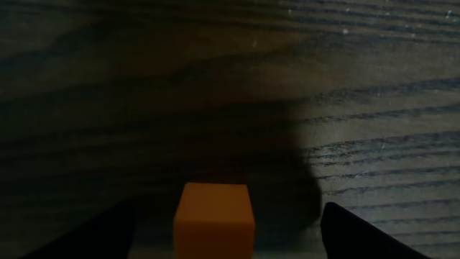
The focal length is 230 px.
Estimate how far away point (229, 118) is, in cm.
9.0
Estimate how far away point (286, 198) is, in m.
0.10
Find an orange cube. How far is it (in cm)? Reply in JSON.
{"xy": [214, 224], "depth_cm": 6.7}
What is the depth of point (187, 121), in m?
0.09
